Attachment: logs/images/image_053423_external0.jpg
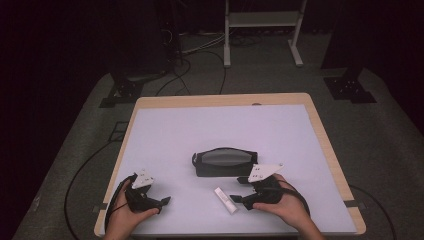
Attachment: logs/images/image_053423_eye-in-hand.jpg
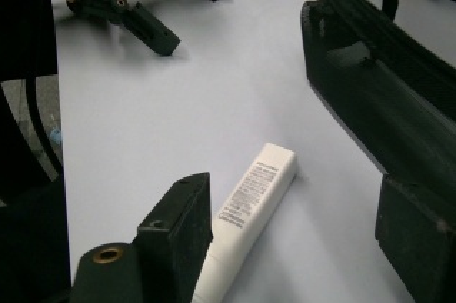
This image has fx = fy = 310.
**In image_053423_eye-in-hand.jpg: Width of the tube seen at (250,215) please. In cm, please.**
2.2

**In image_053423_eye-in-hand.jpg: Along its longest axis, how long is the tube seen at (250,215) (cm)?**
8.7

